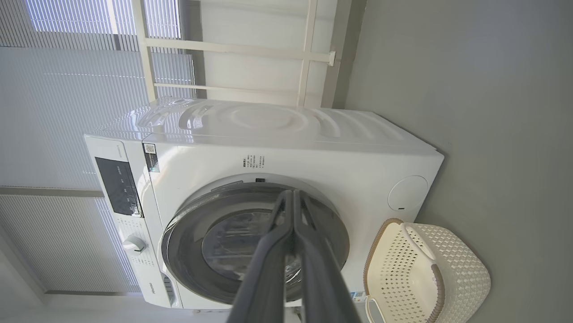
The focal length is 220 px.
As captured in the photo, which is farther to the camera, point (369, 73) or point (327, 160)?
point (369, 73)

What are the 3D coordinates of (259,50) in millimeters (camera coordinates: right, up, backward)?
(-131, 536, -1064)

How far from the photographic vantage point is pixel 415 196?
53.8cm

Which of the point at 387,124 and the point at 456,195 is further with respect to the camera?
the point at 387,124

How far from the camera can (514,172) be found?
0.366 meters

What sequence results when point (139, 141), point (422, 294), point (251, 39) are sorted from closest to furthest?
point (139, 141)
point (422, 294)
point (251, 39)

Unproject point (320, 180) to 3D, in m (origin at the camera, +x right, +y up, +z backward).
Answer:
(0.074, -0.043, -0.484)

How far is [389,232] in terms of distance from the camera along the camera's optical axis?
0.552m

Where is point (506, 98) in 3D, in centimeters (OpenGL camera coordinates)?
(39.8, 11.2, -38.1)

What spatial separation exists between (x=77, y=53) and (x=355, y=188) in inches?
57.41

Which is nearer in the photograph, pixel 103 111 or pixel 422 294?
pixel 422 294

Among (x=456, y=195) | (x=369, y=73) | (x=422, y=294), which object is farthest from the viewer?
(x=369, y=73)

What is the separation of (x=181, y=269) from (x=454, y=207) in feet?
2.167

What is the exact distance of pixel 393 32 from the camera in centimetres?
75.3

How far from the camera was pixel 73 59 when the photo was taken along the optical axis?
3.490 feet

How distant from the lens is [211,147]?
424mm

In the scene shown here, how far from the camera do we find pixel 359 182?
0.498 m

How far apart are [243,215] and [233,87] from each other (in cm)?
85.3

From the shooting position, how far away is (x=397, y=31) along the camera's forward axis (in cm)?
72.6

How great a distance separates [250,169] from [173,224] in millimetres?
198

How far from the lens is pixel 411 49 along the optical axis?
0.657 meters

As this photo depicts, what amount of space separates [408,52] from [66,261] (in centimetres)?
260.9

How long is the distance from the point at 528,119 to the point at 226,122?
570 millimetres
